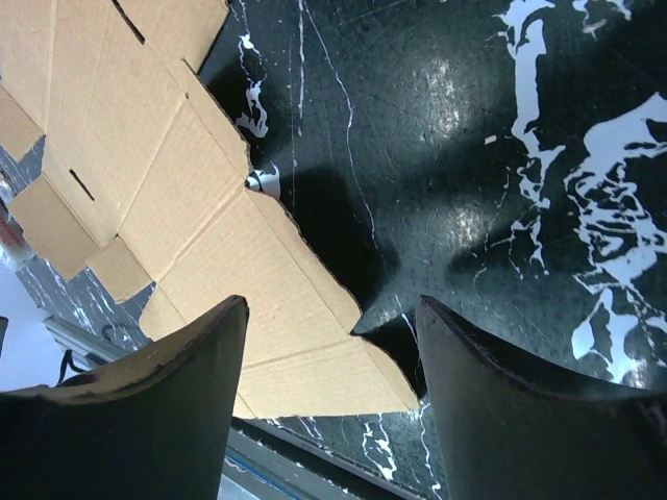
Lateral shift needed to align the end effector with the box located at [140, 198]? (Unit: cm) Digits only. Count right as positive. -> -12.8
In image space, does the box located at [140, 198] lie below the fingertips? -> no
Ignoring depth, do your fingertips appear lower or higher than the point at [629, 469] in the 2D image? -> higher
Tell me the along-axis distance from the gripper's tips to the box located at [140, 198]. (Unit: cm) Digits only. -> 12.0
